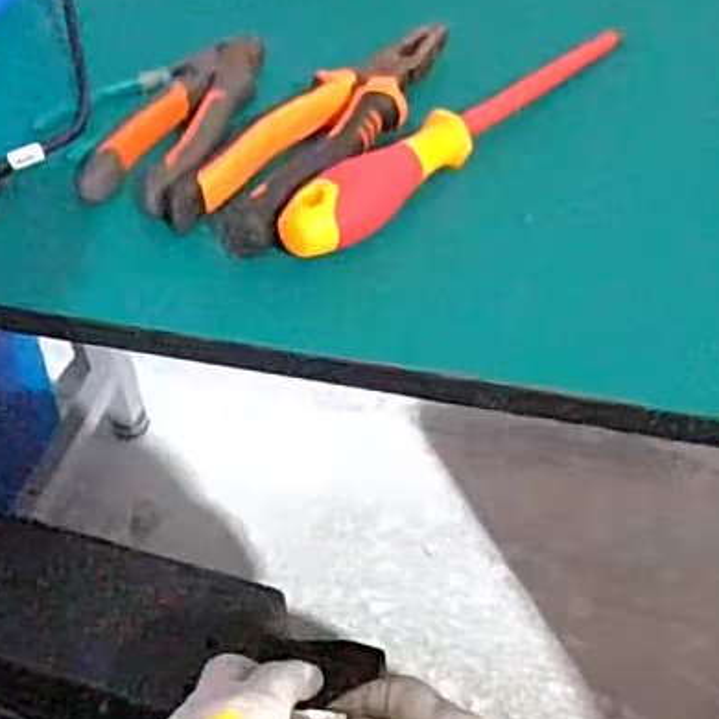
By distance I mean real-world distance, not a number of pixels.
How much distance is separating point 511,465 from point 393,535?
0.20 metres

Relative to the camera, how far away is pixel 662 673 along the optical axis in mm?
1190

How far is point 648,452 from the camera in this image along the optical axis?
136.7cm

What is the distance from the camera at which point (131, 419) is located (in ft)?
4.49

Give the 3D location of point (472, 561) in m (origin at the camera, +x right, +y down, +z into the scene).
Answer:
(0.132, 0.241, 1.247)

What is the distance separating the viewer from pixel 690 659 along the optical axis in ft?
3.92

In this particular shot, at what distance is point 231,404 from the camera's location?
4.592 feet

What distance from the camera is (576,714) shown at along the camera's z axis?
1.10 meters

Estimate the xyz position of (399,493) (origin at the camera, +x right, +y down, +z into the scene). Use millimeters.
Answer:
(48, 171, 1327)

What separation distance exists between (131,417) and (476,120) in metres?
0.93

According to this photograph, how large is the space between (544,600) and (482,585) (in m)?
0.10

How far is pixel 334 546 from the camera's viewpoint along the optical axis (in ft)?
4.20

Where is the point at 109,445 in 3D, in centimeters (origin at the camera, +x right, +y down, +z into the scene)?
(-33.0, 11.5, 136.1)

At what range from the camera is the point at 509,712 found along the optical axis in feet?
3.61

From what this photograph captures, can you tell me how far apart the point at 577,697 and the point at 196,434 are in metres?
0.58

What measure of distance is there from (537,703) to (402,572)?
0.743 ft

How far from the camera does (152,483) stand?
4.389 feet
